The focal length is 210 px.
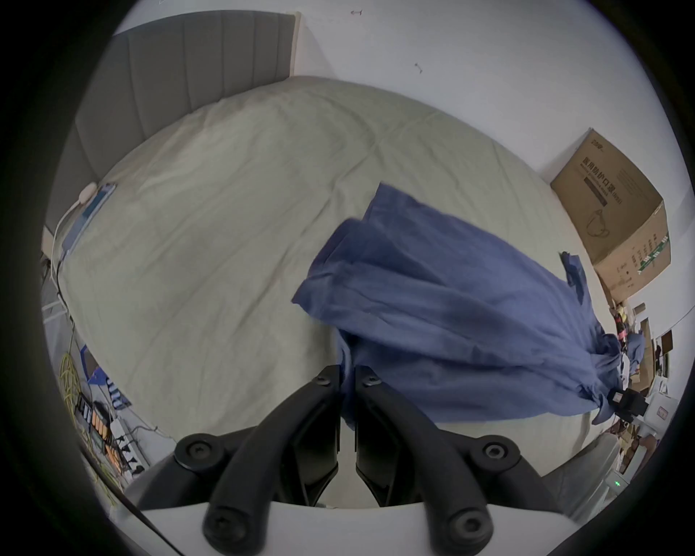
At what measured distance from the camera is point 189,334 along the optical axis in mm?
122

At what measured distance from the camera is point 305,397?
0.245 ft

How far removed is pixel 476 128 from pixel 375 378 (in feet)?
3.750

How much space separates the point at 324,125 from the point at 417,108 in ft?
1.670

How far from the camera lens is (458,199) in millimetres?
268

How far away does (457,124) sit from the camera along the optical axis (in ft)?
1.895

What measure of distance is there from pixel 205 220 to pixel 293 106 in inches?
15.31

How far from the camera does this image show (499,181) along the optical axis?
0.366m

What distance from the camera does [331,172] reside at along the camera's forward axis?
23.7 centimetres

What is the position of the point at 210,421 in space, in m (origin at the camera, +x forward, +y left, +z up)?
(0.098, 0.095, -0.099)

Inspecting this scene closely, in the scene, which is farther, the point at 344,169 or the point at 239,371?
the point at 344,169

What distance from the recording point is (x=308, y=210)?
0.199 meters

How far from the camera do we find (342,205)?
209mm

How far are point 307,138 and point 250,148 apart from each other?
92 mm

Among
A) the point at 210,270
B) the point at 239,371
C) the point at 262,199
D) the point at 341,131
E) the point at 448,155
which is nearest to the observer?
the point at 239,371

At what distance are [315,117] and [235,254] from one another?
34.8cm

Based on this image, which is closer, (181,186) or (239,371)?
(239,371)

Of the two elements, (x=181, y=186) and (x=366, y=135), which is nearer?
(x=181, y=186)

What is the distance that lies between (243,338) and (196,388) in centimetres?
5.5

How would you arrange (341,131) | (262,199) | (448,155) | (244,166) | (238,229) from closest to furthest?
(238,229), (262,199), (244,166), (341,131), (448,155)

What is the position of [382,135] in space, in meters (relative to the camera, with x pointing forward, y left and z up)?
(0.328, -0.065, 0.274)

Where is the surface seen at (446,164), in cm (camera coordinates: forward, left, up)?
(32.1, -18.6, 21.5)

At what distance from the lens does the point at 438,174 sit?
0.953 ft
